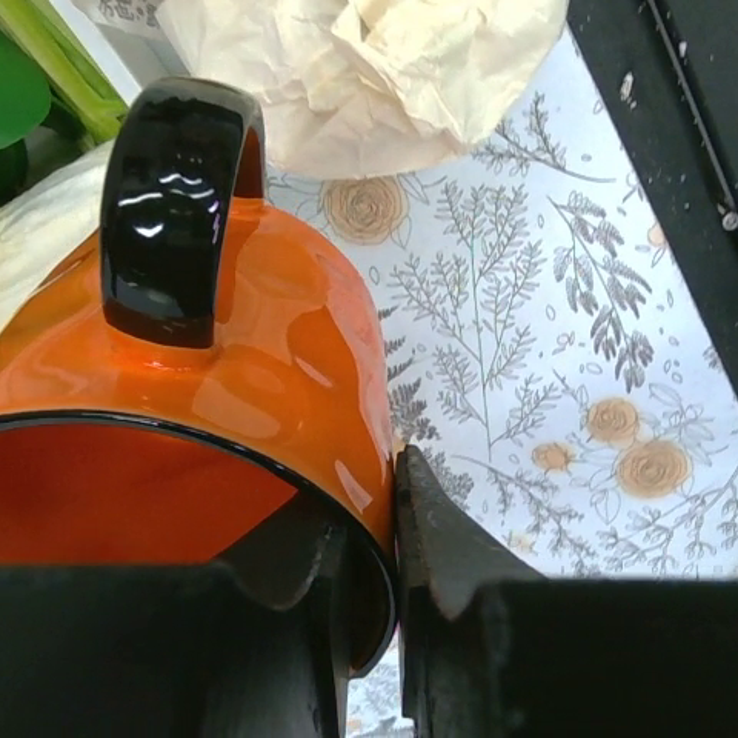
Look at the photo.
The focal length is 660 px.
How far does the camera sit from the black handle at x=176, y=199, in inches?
3.2 in
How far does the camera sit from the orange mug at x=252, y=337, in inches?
4.1 in
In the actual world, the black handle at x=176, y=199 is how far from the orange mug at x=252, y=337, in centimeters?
2.8 cm
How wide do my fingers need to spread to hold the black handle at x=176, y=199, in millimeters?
16 mm
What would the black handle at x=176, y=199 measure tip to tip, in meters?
0.036 m
